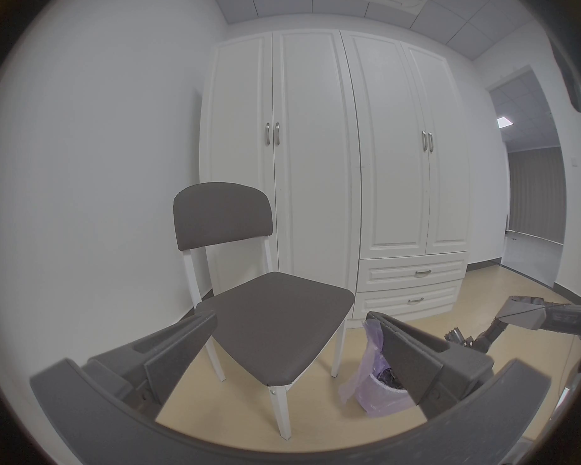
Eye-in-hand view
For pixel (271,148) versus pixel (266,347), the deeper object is pixel (271,148).
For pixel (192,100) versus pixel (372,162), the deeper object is pixel (192,100).
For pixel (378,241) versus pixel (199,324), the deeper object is pixel (378,241).
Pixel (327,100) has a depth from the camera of 64.4 cm.
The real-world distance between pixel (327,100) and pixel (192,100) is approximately 95.7 cm.
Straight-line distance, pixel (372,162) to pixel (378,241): 38.2 cm.
